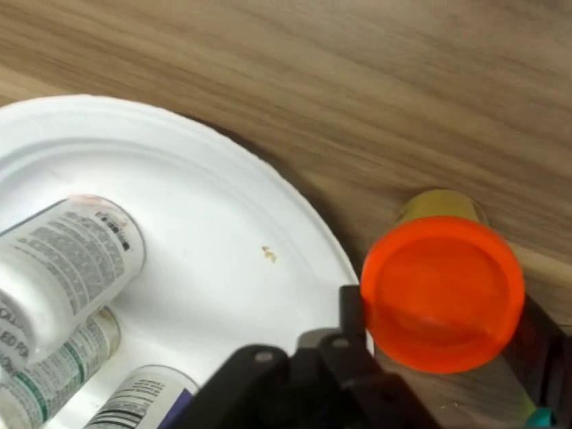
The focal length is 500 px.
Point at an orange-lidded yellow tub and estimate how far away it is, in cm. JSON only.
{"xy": [442, 289], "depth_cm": 15.7}
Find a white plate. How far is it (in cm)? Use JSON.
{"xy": [231, 272], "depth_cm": 22.9}
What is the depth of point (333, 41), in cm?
18.3
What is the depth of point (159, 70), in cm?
19.7
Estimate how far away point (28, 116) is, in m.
0.189
